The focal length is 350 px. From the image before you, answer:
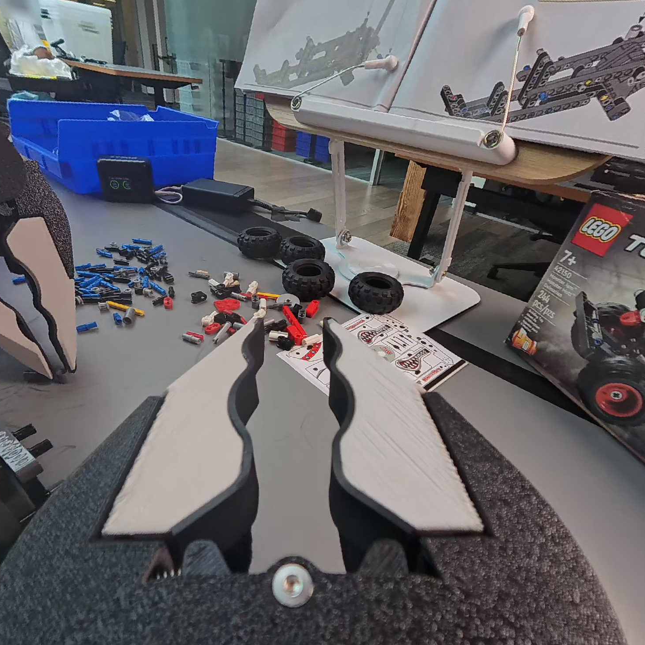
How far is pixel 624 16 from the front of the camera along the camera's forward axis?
26.4 centimetres

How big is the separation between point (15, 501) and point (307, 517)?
0.135 meters

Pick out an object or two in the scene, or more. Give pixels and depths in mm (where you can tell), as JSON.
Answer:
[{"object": "sticker sheet", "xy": [390, 351]}, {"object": "stand", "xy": [513, 63], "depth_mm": 284}]

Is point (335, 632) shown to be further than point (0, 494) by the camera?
No

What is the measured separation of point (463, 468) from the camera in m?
0.074

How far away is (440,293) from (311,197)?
10.484ft

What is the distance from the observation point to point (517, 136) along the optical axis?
0.937 ft

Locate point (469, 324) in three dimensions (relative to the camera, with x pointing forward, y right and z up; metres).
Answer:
(0.388, 0.152, -0.007)

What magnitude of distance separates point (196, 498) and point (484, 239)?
3.330m

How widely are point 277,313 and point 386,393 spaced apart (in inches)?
10.47

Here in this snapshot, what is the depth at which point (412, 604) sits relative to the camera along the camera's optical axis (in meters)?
0.047

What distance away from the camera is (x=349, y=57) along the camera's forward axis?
0.356 meters

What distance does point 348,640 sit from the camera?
42 mm

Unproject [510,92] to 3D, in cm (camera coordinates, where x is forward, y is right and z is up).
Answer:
(27.8, 12.9, 15.8)

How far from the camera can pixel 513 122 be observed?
288mm

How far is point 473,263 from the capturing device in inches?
100.33

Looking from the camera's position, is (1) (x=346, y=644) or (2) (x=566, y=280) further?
(2) (x=566, y=280)

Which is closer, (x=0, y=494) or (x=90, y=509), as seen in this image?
(x=90, y=509)
